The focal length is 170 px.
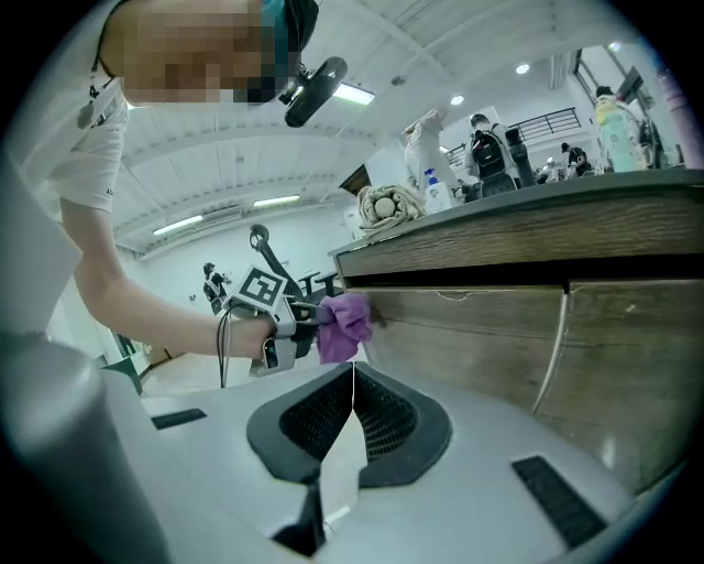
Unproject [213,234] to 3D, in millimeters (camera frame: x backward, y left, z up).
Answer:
(-3564, 3655, 1202)

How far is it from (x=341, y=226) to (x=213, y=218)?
12.692 feet

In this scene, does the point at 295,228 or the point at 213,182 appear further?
the point at 295,228

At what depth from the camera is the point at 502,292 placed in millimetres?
144

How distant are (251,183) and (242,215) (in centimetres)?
125.6

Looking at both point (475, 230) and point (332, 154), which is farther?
point (332, 154)

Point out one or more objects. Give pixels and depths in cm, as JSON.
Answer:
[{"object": "wooden cabinet door", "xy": [473, 343], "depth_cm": 18.6}]

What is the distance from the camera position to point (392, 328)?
31.2 centimetres

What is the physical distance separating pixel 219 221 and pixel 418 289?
15.942ft

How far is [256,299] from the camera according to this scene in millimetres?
214

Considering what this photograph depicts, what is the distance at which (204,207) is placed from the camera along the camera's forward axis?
283.5 cm

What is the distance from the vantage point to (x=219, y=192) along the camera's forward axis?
2.666 metres

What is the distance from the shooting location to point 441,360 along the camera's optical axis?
238 millimetres

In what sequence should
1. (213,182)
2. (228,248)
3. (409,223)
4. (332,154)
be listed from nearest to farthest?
1. (409,223)
2. (213,182)
3. (332,154)
4. (228,248)

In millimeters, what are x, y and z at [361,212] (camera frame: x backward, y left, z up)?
(-243, -13, 103)

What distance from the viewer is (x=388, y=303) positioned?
295 millimetres

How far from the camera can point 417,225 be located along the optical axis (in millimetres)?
190

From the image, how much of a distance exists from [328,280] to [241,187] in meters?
3.457
